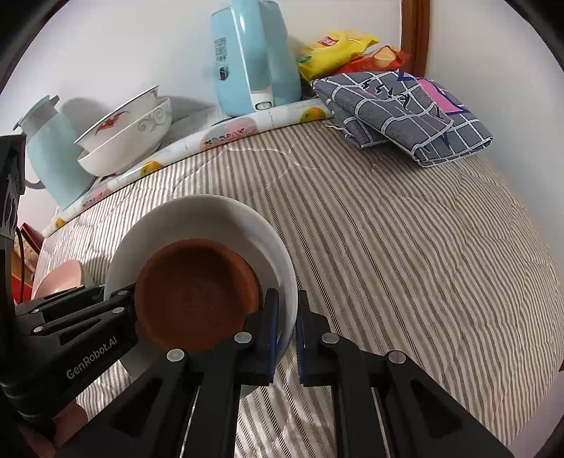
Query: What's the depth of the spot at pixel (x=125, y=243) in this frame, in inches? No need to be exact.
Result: around 5 inches
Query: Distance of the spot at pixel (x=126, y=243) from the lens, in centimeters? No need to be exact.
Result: around 12 centimeters
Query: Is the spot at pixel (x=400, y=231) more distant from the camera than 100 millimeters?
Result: yep
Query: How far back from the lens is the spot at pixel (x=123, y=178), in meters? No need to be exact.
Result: around 0.25 meters
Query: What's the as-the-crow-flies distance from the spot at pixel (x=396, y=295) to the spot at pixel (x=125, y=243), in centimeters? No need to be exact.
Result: around 20 centimeters
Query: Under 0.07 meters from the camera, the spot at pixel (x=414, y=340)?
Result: nope
